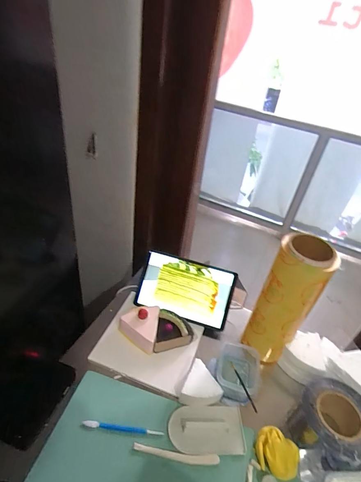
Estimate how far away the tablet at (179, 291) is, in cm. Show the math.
Endpoints: (140, 278), (230, 304)
Real size ≈ 24.1 cm
Apparent size = √((230 − 140)² + (304 − 278)²) = 94 px
Focal length ≈ 300 px
Distance = focal length × real size / apparent size = 300 × 24.1 / 94 = 76.9 cm
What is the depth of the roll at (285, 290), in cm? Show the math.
Endpoints: (320, 237), (250, 347)
Real size ≈ 28.0 cm
Apparent size = √((320 − 250)² + (347 − 237)²) = 130 px
Distance = focal length × real size / apparent size = 300 × 28.0 / 130 = 64.6 cm
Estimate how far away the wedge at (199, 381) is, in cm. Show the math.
Endpoints: (199, 358), (199, 405)
Real size ≈ 9.8 cm
Apparent size = 405 − 358 = 47 px
Distance = focal length × real size / apparent size = 300 × 9.8 / 47 = 62.6 cm
